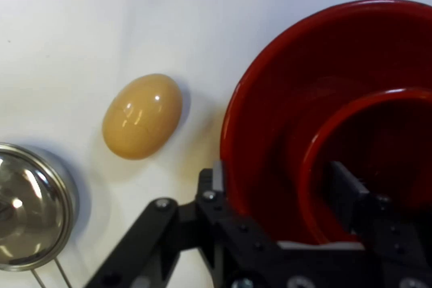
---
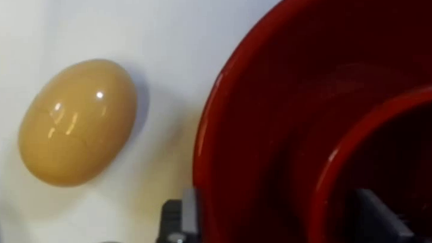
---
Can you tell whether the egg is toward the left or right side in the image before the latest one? left
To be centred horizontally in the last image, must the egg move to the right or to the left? right
